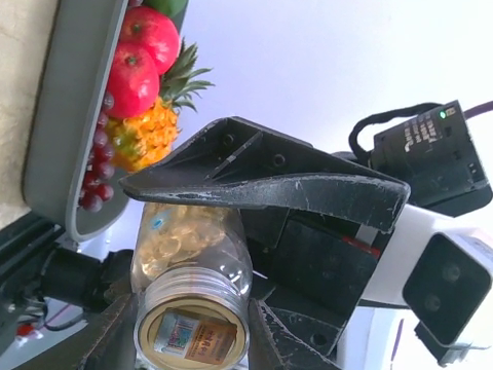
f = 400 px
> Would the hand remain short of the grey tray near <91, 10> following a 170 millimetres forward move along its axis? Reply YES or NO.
YES
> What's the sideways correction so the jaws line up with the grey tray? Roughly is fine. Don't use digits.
left: ninety-two millimetres
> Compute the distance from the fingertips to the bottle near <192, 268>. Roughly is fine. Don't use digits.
fifteen millimetres
